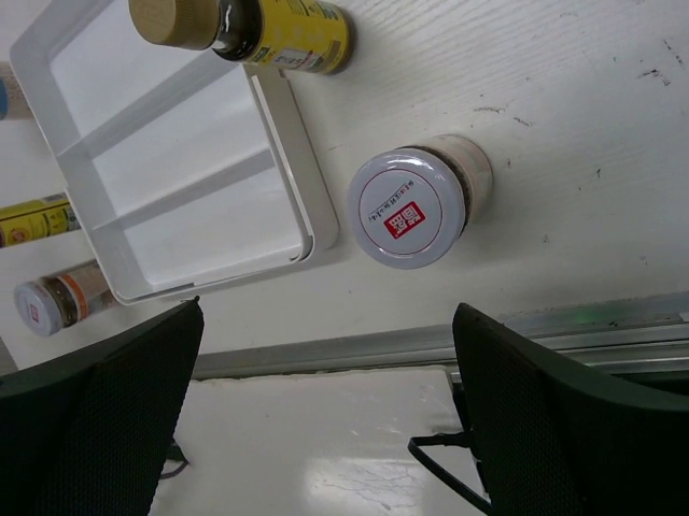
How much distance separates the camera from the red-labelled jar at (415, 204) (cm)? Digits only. 20.7
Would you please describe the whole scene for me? A pale, scuffed surface holds a white divided tray, with small jars and yellow-labelled bottles around it. One jar with a round lid bearing a red mark sits near the middle. Two dark gripper fingers reach in from the bottom, over a metal rail and another white surface.
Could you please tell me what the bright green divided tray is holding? The tray is white, and its compartments look empty.
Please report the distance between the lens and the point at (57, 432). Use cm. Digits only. 7.5
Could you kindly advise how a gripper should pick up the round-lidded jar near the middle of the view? Grip it gently around its sides.
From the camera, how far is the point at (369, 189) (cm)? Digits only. 21.5
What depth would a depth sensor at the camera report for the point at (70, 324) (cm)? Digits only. 44.9
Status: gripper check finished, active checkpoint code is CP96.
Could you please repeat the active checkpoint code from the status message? The active checkpoint code is CP96.
